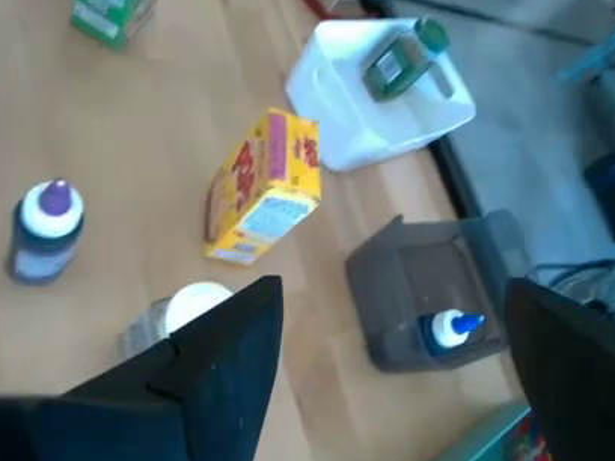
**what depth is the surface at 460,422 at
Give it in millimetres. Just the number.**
474

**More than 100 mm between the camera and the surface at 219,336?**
No

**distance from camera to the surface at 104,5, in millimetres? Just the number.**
393

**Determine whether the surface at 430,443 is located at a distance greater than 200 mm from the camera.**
Yes

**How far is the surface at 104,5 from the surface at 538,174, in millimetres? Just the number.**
2409

